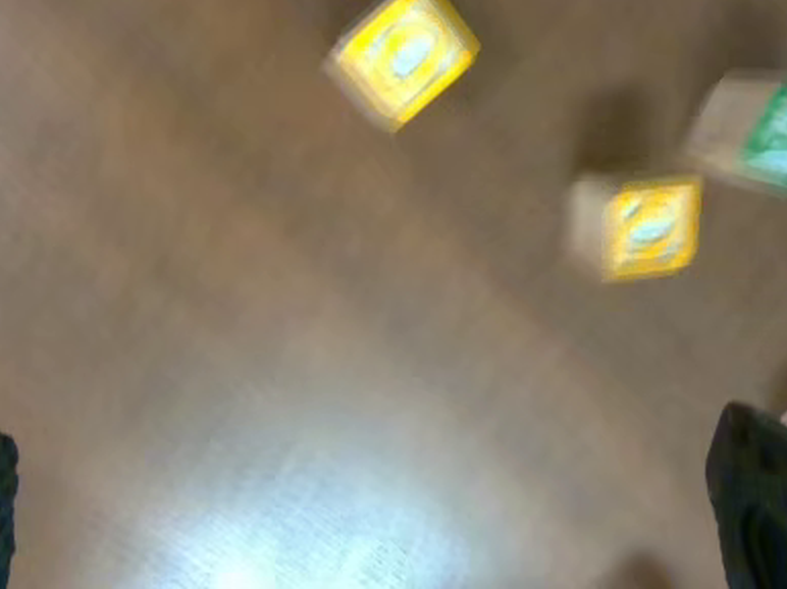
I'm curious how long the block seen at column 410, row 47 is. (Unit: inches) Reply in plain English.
The estimated length of the block seen at column 410, row 47 is 1.9 in.
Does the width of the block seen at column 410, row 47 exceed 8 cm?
no
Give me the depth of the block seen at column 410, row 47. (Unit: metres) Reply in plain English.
The z-distance from the camera to the block seen at column 410, row 47 is 0.203 m.
